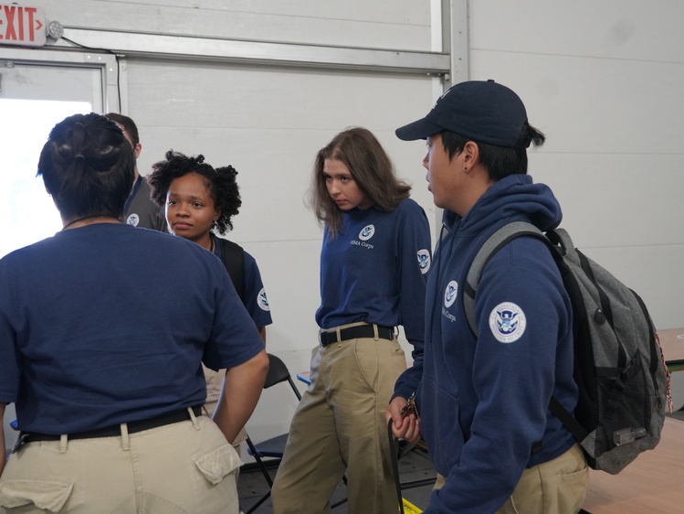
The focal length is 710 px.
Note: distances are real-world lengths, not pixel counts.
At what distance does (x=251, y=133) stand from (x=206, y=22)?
1.97 ft

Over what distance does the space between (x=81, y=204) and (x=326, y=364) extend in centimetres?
116

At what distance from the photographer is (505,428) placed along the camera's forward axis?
3.55ft

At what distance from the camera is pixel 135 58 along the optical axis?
3544 mm

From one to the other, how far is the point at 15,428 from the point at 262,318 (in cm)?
108

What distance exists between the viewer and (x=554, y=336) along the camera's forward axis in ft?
3.63

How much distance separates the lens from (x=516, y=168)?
130cm

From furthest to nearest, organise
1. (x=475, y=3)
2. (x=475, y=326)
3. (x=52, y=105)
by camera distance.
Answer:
(x=475, y=3) > (x=52, y=105) > (x=475, y=326)

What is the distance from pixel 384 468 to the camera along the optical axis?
2148 millimetres

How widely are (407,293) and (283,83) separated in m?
1.99

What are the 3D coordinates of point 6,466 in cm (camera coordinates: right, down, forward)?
(-58, 36, 124)

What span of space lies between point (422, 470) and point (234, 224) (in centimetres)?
163

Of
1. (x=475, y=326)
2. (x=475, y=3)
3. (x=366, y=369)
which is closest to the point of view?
(x=475, y=326)

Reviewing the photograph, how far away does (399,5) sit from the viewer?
13.2ft

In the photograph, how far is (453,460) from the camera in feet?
4.12

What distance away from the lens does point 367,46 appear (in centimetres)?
397

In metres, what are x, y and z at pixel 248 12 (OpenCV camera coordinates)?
(-0.49, -1.28, 3.73)

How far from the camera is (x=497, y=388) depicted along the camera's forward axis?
3.58 ft

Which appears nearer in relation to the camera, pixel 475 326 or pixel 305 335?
pixel 475 326

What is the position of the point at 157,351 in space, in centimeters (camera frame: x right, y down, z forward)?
(-32, 16, 125)

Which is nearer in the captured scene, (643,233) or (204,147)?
(204,147)

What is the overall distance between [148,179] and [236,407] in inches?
47.9

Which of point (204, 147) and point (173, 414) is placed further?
point (204, 147)
